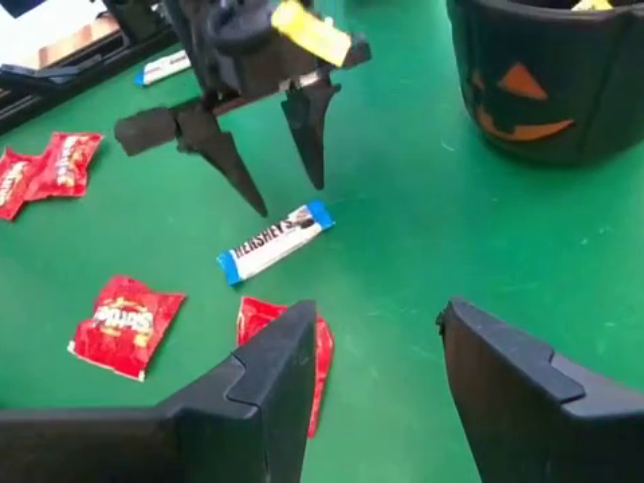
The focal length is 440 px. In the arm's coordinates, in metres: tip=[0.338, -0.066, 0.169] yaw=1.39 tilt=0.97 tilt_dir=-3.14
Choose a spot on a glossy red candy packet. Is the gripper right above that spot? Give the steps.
Glossy red candy packet: pixel (118, 336)
Going straight down, the gripper lands at: (439, 437)
Error right in the picture: about -0.233 m
Error up in the picture: about 0.079 m
Picture right, in the arm's axes = (cos(yaw), sin(yaw)) = (cos(1.39), sin(1.39)) = (0.180, 0.984)
Picture up, in the arm's axes = (-sin(yaw), cos(yaw)) = (-0.984, 0.180)
Move = error right * picture right + error up * picture up = -0.233 * (0.180, 0.984) + 0.079 * (-0.984, 0.180) = (-0.120, -0.215) m
Goal = tip + move = (0.338, -0.066) + (-0.120, -0.215) = (0.218, -0.281) m
Length of the move = sqrt((-0.120)^2 + (-0.215)^2) = 0.246 m
Lined up (within 0.02 m)? 0.246 >= 0.02, so no
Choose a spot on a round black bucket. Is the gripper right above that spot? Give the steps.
Round black bucket: pixel (581, 78)
Going straight down, the gripper lands at: (439, 437)
Error right in the picture: about 0.104 m
Error up in the picture: about 0.160 m
Picture right, in the arm's axes = (cos(yaw), sin(yaw)) = (cos(1.39), sin(1.39)) = (0.180, 0.984)
Picture up, in the arm's axes = (-sin(yaw), cos(yaw)) = (-0.984, 0.180)
Move = error right * picture right + error up * picture up = 0.104 * (0.180, 0.984) + 0.160 * (-0.984, 0.180) = (-0.139, 0.131) m
Goal = tip + move = (0.338, -0.066) + (-0.139, 0.131) = (0.199, 0.065) m
Length of the move = sqrt((-0.139)^2 + 0.131^2) = 0.191 m
Lined up (within 0.02 m)? 0.191 >= 0.02, so no
